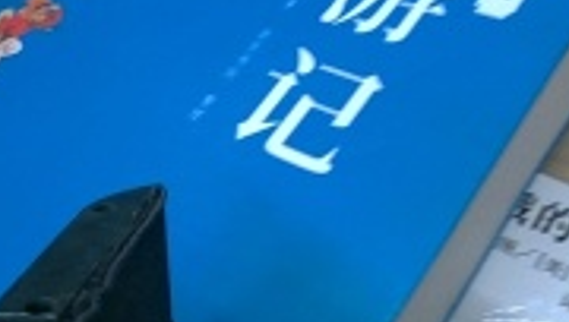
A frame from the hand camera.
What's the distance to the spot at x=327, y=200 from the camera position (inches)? 4.0 in
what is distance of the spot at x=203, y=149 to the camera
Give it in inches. 4.7 in
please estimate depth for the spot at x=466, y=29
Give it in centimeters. 11.8 cm
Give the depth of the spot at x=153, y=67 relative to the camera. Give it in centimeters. 14.2 cm
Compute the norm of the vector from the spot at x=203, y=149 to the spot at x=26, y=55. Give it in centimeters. 6.7 cm
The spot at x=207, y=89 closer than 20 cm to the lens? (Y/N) Y
